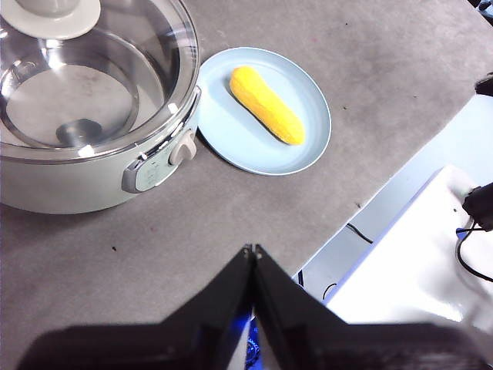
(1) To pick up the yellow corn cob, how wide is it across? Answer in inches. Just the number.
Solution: 1.5
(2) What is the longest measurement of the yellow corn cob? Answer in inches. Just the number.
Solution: 5.2
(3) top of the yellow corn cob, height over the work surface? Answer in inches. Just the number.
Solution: 1.4
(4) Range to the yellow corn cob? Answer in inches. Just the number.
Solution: 18.3
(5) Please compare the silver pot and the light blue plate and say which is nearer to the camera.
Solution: silver pot
